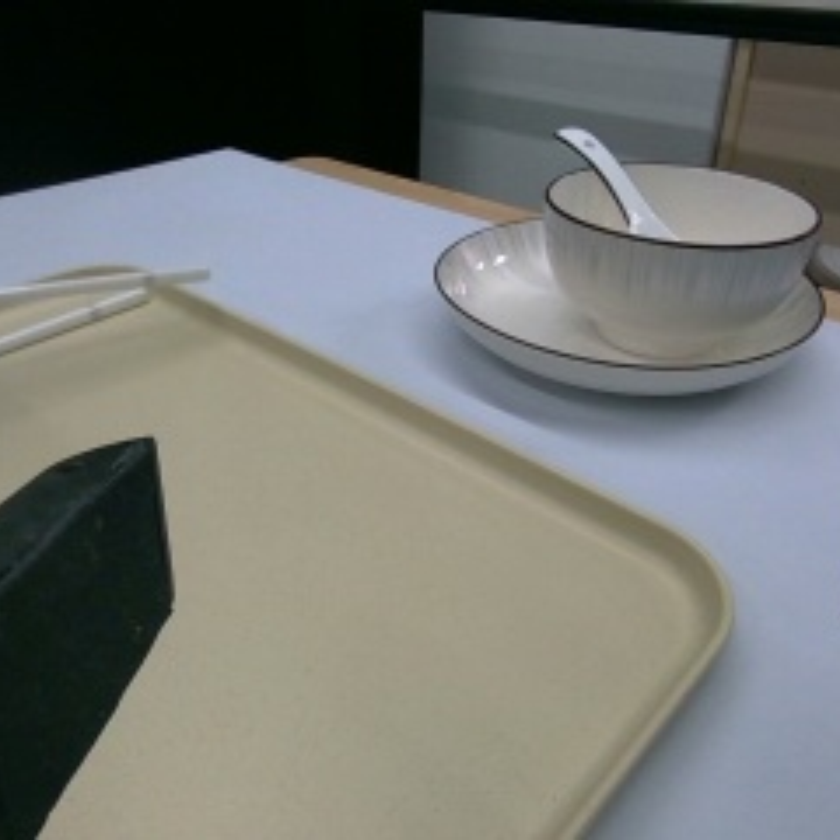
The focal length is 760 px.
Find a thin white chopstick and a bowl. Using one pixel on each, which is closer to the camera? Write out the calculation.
Thin white chopstick: pixel (117, 306), depth ≈ 38.7 cm
Bowl: pixel (670, 295), depth ≈ 29.7 cm
Depths: 29.7 < 38.7
Answer: bowl
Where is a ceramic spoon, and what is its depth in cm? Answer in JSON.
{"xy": [582, 145], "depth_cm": 37.1}
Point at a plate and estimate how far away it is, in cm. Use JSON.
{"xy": [519, 295], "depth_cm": 39.6}
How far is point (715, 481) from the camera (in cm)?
27.8
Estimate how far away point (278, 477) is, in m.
0.274
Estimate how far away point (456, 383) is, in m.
0.337
